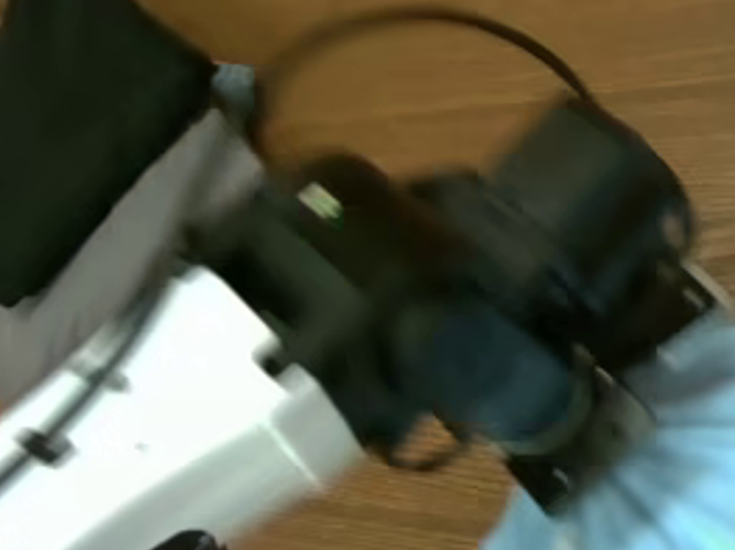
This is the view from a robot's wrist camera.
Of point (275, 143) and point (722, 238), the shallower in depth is point (722, 238).
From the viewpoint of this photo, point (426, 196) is 12.6 in away.
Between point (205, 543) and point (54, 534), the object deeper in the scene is point (54, 534).
